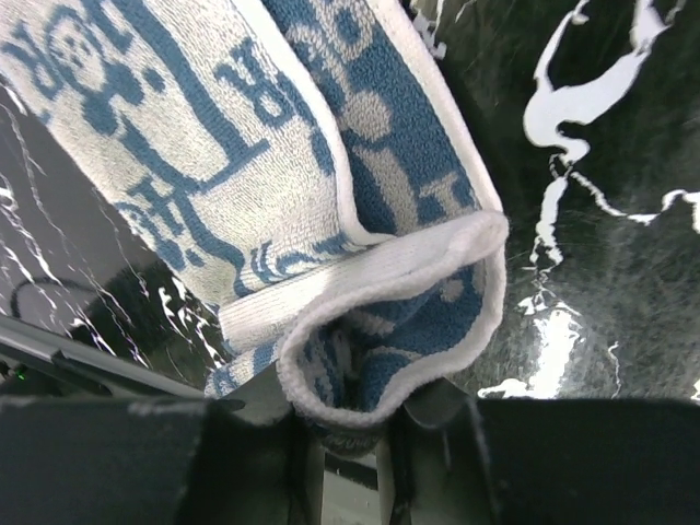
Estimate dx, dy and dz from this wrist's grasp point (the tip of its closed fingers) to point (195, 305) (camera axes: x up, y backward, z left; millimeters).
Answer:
(0, -70, 80)

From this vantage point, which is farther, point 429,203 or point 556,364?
point 556,364

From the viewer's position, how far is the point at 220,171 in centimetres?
14.3

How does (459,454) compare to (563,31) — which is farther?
(563,31)

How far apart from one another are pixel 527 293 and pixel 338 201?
0.064 metres

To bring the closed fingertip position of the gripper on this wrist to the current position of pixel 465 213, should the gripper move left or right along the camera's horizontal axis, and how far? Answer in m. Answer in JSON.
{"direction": "right", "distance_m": 0.031}

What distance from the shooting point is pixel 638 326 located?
0.121 metres

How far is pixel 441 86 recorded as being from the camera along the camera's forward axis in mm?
103

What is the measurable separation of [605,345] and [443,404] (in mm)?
84

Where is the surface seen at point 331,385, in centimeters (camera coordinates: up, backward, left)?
(-3.0, -11.0, 0.6)

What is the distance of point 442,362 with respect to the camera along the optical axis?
0.320ft

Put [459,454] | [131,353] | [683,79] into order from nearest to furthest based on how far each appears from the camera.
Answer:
[459,454] → [683,79] → [131,353]

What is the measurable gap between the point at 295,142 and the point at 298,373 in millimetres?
69

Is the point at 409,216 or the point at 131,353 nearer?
the point at 409,216

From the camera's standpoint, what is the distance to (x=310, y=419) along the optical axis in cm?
8.7

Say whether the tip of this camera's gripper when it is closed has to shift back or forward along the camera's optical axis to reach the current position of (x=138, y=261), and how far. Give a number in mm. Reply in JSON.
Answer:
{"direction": "forward", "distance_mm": 69}

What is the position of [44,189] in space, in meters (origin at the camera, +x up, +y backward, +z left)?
(0.040, -0.217, 0.159)

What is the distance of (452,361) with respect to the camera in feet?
0.325

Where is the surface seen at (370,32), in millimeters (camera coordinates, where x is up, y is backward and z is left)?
(57, -103, -4)

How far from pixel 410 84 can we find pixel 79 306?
27.9 centimetres

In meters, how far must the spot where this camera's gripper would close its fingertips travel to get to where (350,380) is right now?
0.033

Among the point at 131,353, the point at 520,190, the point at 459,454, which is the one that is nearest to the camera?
the point at 459,454

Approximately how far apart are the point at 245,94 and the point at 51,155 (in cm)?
13.1

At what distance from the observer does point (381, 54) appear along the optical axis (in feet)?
0.344

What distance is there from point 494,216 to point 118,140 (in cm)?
13.4

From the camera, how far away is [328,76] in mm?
113

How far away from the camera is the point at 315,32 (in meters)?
0.109
